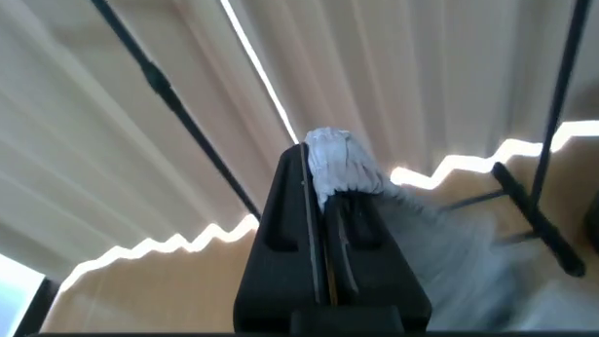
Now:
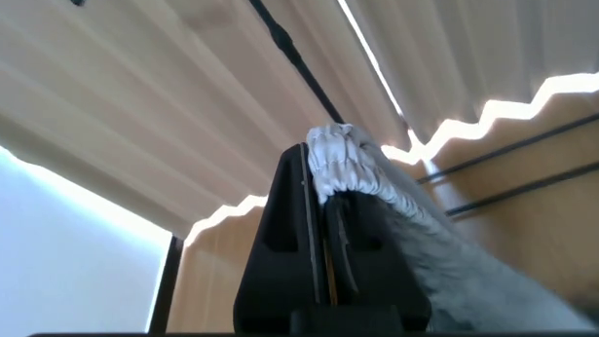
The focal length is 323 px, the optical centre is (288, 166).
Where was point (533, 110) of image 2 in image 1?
[434, 182]
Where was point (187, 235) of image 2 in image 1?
[66, 277]
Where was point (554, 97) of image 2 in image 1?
[453, 173]
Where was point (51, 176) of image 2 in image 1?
out of view
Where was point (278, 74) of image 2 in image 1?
hidden
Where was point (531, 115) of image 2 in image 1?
[432, 186]
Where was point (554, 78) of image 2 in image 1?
[453, 156]
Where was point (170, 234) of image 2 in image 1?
[42, 276]
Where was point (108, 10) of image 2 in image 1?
out of view
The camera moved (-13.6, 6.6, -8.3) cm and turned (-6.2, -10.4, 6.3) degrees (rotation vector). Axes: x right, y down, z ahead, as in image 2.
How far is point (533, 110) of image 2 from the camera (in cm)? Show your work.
Same point in image 1: (434, 182)
Lens distortion: small
With the camera's turn undone = (434, 182) rotated by (6.2, 10.4, -6.3) degrees = (511, 125)
Parallax in x = 511 - 533 = -22 px
Pixels from centre = 511 - 288 = 223 px
Depth = (focal length * move right - pixels from centre * move ahead) / parallax = (323 * (-13.6) - 223 * (-8.3)) / (-22) = (-4392.8 - (-1850.9)) / (-22) = -2541.9 / (-22) = 115.5 cm
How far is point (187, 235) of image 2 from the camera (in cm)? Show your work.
Same point in image 1: (66, 277)
Lens distortion: small
With the camera's turn undone = (66, 277) rotated by (6.2, 10.4, -6.3) degrees = (158, 248)
Parallax in x = 158 - 187 = -29 px
Pixels from centre = 158 - 288 = -130 px
Depth = (focal length * move right - pixels from centre * move ahead) / parallax = (323 * (-13.6) - (-130) * (-8.3)) / (-29) = (-4392.8 - 1079) / (-29) = -5471.8 / (-29) = 188.7 cm
